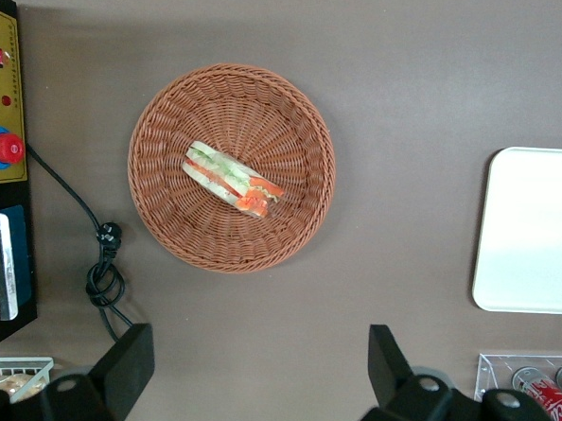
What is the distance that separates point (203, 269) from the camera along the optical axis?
1.971 ft

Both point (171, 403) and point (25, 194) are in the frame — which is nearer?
point (25, 194)

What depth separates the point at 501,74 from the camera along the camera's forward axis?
1.764ft

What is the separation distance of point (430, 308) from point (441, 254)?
0.095m

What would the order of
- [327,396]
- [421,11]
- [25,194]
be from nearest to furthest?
[421,11] < [25,194] < [327,396]

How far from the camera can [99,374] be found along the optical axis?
114 mm

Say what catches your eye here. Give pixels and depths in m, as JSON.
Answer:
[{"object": "reddish-brown wicker basket", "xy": [176, 141], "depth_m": 0.555}, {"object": "cream tray", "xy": [539, 230], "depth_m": 0.569}, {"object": "sandwich", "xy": [233, 179], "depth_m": 0.461}]

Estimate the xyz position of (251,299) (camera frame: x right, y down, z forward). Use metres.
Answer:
(-0.049, 0.147, 0.607)

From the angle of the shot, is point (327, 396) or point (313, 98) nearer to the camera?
point (313, 98)

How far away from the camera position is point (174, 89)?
502 millimetres

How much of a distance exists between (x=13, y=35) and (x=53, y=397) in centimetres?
61.1

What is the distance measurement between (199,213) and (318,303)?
242mm

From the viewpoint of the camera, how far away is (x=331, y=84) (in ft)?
1.798

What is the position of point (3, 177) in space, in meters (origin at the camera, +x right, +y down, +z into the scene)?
(-0.388, -0.046, 0.522)

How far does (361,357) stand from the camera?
2.028 feet

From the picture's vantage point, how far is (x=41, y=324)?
62.6 cm

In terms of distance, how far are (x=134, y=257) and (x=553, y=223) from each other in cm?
67.2

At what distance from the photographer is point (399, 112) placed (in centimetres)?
55.1
